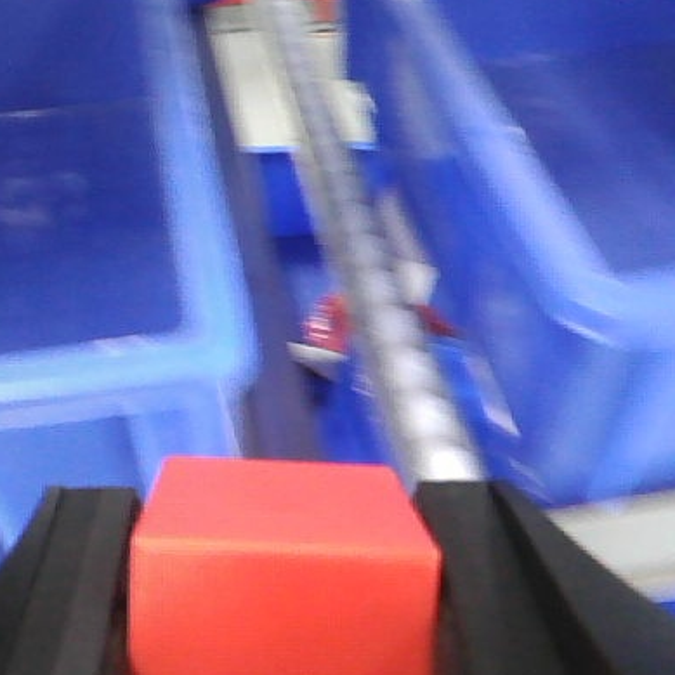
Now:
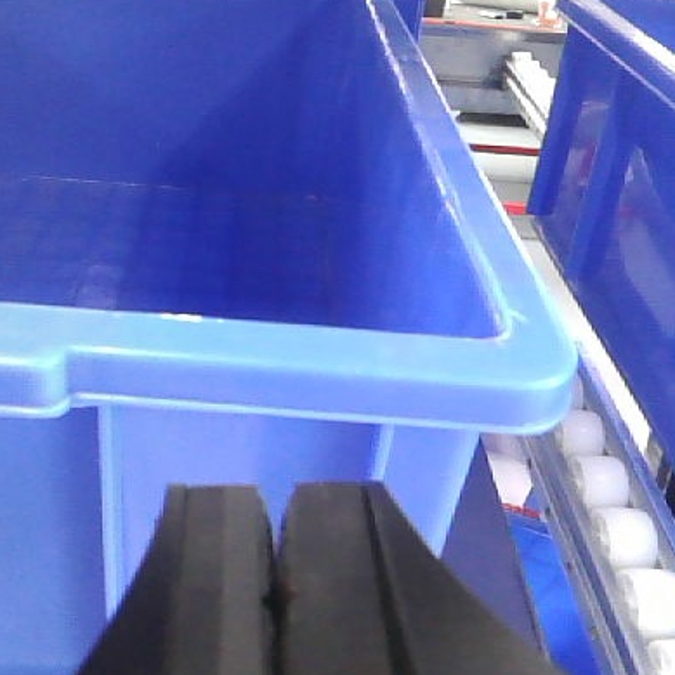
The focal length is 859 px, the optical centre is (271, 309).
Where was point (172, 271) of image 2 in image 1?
[30, 205]
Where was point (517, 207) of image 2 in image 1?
hidden
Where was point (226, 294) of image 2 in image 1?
[78, 219]
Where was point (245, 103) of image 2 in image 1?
[66, 28]
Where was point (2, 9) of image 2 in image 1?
out of view
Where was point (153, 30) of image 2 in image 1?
out of view
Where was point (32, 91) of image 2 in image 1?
out of view
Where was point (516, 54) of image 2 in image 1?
out of view
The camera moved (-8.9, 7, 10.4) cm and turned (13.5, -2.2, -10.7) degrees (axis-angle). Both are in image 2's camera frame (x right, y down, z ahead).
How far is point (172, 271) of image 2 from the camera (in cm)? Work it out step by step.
Same point in image 1: (30, 205)
Lens distortion: small
Corrected for the turn = (30, 205) rotated by (-13.5, 2.2, 10.7) degrees = (71, 368)
Shift in x = 71 - 172 = -101 px
Pixels from centre = 71 - 271 = -200 px
Depth = (focal length · move right - pixels from centre · move ahead) / shift = (859 · (-8.9) - (-200) · 10.4) / (-101) = (-7645.1 - (-2080)) / (-101) = -5565.1 / (-101) = 55.1 cm
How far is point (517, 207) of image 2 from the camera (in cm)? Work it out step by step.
Same point in image 1: hidden, so can't triangulate
Depth ≈ 70.7 cm
